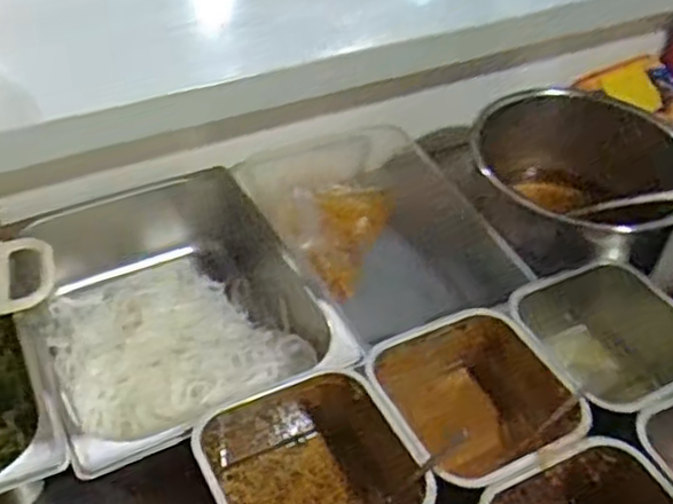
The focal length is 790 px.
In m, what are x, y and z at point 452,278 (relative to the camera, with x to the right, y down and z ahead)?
(0.140, 0.033, 0.954)

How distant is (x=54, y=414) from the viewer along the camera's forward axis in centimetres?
64.5

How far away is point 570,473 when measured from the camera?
67.1cm

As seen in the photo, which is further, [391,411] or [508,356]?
[508,356]

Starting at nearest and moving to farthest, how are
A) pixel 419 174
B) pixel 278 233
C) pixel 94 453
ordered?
pixel 94 453 → pixel 278 233 → pixel 419 174

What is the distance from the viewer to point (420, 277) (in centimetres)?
100.2

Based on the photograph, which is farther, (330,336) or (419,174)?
(419,174)

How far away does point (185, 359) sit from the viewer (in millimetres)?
748

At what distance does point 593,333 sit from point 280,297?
13.58 inches

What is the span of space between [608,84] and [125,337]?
2.610 ft

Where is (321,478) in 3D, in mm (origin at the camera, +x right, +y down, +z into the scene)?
(-13, 199, 693)

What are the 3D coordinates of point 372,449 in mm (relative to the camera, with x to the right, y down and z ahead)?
(30, 167, 667)

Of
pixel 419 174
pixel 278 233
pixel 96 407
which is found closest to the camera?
pixel 96 407

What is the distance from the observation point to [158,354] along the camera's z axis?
0.752 m

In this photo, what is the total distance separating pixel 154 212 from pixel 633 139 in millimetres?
582

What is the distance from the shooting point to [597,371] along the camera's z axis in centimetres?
86.3

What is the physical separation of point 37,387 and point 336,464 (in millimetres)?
265

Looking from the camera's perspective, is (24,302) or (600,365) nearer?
(24,302)

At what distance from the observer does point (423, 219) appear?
3.245 ft

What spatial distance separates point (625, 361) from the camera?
83.6 cm

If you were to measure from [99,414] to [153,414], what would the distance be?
4.9 centimetres

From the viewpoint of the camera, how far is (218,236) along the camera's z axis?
0.896 m

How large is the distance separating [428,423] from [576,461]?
14.0 cm
